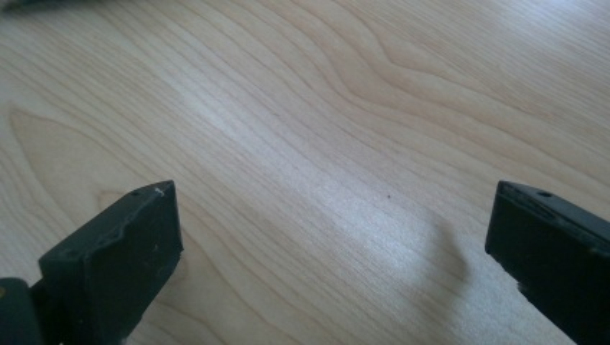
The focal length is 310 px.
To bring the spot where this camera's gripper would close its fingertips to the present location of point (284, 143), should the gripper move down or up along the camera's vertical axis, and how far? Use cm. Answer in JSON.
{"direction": "up", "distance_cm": 1.8}

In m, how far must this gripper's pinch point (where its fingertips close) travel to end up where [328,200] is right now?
0.004

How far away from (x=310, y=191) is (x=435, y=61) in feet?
0.272

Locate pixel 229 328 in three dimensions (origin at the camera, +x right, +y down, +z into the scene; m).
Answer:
(-0.024, 0.050, 0.099)

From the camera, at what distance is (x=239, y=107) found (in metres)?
0.129

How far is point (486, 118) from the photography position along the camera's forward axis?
0.418ft

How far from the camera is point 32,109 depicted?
12.9cm

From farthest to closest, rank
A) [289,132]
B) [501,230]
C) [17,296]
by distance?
[289,132] → [501,230] → [17,296]

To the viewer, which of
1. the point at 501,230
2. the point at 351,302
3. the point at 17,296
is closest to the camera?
the point at 17,296

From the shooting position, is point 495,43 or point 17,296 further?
point 495,43

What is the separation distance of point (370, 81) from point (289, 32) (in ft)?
0.147

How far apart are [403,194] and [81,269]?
98mm

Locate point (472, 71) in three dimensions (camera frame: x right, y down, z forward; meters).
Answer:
(0.074, -0.044, 0.136)

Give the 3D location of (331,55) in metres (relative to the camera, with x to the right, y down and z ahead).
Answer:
(0.012, -0.052, 0.139)

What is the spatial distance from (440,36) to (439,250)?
9.8 centimetres

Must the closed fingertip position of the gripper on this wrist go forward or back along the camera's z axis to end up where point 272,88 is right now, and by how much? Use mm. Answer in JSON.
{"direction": "forward", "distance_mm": 21}

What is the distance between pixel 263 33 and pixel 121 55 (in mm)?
65

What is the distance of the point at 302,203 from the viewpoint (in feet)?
0.375

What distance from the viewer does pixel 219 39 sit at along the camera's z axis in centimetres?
14.3

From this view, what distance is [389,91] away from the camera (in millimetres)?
132

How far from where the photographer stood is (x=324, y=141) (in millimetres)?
123

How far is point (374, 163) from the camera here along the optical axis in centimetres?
12.0

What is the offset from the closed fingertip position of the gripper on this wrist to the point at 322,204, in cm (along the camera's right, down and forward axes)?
(-0.2, 0.5, 0.2)

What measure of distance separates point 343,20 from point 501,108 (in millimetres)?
80

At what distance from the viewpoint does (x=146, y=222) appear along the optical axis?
0.069 metres

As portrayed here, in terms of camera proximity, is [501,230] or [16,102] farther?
[16,102]

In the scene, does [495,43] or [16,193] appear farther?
[495,43]
